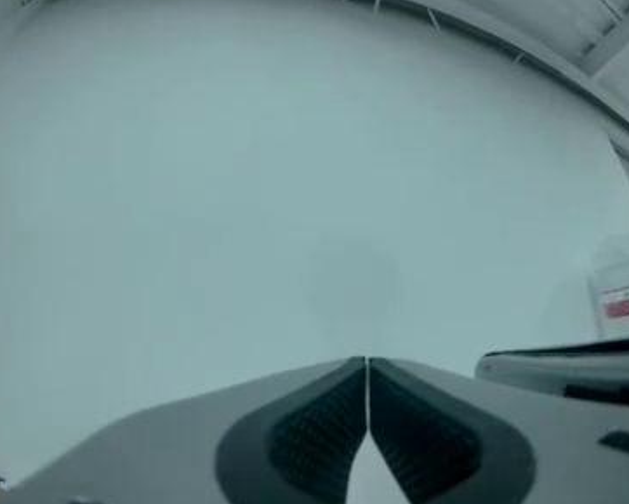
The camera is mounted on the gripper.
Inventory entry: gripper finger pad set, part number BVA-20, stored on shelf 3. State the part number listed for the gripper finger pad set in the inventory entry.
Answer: The part number listed for the gripper finger pad set is BVA-20.
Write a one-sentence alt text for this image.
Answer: A gripper's two dark textured fingers meet in front of a broad, plain pale surface.
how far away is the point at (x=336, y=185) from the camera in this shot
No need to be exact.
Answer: The point at (x=336, y=185) sits about 681 millimeters away.
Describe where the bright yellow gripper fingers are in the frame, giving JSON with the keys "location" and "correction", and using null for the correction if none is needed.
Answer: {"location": "bottom center", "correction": "The gripper fingers are dark, not bright yellow."}
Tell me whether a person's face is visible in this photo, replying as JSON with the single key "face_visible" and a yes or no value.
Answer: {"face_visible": "no"}
